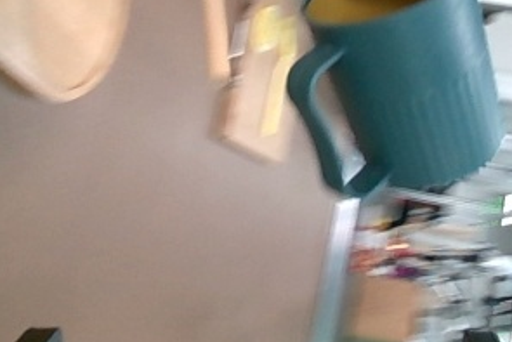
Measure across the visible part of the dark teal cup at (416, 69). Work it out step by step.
Real span ≈ 9.5 cm
Endpoints: (291, 96), (488, 55)
Apparent span = sqrt((488 - 291)^2 + (96 - 55)^2) = 201 px
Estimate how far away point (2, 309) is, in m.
0.428
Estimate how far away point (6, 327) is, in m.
0.433
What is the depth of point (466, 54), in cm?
30.2
